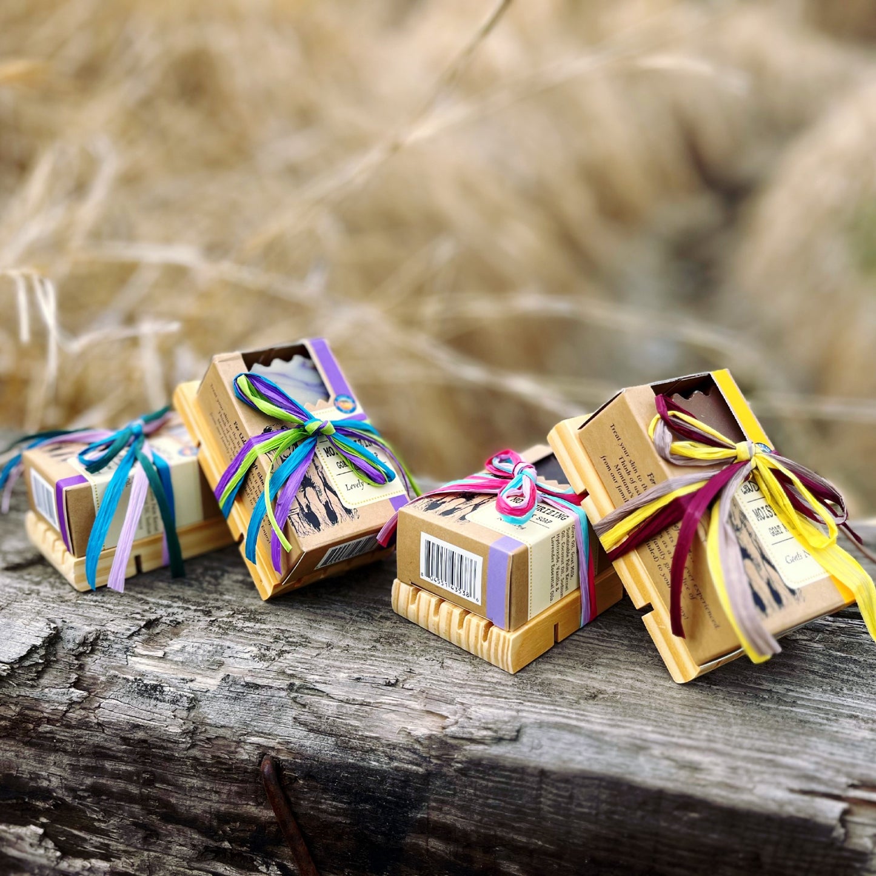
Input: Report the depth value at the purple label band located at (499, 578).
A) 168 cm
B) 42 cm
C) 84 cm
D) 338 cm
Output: B
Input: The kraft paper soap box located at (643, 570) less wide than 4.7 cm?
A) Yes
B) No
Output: B
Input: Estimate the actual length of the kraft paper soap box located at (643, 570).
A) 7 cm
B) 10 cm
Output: B
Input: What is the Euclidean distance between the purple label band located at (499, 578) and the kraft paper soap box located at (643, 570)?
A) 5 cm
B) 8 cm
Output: A
